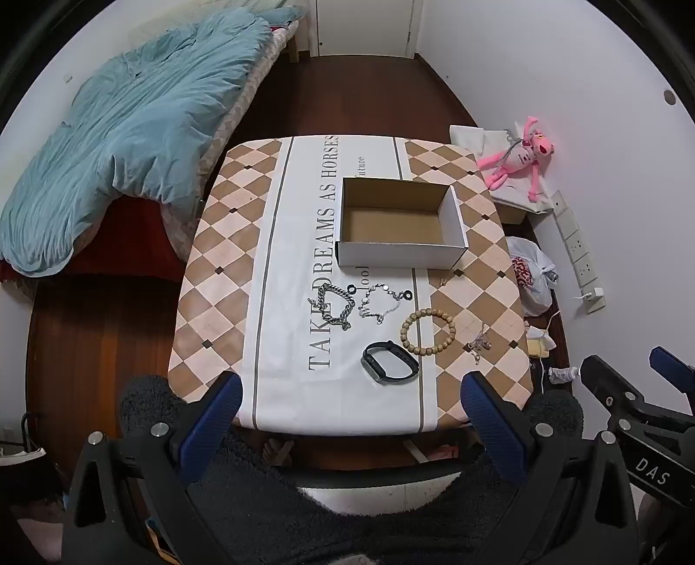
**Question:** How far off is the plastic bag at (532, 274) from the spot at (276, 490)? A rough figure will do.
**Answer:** 86 centimetres

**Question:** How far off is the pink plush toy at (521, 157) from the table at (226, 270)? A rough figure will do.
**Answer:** 102 centimetres

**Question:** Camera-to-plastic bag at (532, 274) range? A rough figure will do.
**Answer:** 70 centimetres

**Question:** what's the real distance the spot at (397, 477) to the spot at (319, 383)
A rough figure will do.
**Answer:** 19 centimetres

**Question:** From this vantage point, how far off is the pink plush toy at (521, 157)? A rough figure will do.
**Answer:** 74 centimetres

